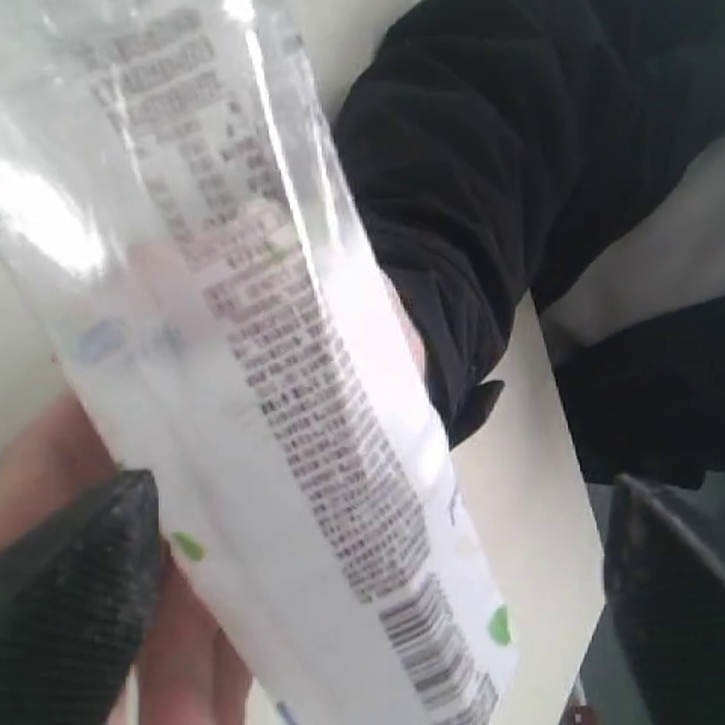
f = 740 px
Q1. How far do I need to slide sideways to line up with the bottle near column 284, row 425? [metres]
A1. left: 0.017

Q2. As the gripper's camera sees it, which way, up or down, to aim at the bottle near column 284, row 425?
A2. up

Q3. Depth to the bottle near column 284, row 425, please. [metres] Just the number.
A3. 0.113

